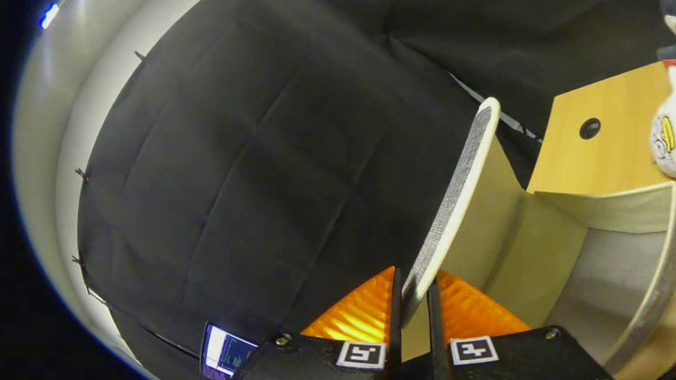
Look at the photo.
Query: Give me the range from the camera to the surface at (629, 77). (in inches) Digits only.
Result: 10.8
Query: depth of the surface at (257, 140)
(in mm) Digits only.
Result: 888
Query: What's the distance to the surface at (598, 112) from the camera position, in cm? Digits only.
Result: 36.1
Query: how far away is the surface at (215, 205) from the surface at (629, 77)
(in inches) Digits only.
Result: 49.0
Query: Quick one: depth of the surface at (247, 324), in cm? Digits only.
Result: 89.4
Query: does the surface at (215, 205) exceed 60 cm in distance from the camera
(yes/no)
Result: yes
